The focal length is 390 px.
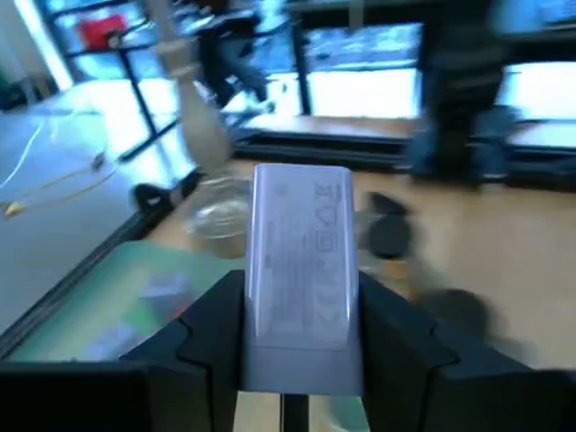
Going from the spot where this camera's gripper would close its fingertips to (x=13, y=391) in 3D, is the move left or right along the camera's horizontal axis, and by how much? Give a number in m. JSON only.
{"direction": "left", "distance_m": 0.026}

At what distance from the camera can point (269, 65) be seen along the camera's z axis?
3222 millimetres

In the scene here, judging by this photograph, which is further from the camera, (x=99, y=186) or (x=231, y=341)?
(x=99, y=186)

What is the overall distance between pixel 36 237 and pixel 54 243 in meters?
0.177

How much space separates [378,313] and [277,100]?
319.1cm

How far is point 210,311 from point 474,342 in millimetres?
48

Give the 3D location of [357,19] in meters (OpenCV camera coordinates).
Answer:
(0.153, -0.443, 0.892)

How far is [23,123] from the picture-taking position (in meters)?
3.939

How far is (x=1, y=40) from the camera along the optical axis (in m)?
3.998

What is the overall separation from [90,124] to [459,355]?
13.329 feet

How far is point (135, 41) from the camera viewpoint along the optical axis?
216.7 centimetres

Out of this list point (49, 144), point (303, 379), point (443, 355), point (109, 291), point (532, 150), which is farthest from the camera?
point (49, 144)

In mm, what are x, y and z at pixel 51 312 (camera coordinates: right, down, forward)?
(-261, 107, 405)

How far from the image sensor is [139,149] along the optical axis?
290.5cm

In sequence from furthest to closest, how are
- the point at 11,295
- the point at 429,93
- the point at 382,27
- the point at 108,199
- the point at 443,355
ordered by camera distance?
the point at 108,199
the point at 11,295
the point at 382,27
the point at 429,93
the point at 443,355

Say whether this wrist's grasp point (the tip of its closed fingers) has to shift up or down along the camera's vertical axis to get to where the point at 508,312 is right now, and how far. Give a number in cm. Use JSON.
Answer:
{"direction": "down", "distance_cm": 6.7}

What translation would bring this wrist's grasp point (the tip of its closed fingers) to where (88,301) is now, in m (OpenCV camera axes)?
(-0.210, 0.069, 0.278)

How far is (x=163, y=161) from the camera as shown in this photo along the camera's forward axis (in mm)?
2686

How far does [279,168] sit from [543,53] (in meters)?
0.817

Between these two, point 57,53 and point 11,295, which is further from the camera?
point 57,53

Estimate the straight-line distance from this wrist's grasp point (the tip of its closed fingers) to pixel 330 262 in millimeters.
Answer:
21

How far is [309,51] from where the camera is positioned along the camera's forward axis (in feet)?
3.517

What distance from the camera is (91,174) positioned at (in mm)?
2686

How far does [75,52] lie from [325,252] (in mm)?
2883

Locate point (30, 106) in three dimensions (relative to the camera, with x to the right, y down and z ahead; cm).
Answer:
(-308.1, -131.6, 438.8)

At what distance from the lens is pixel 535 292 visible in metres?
0.375

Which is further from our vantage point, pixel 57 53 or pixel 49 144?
pixel 57 53
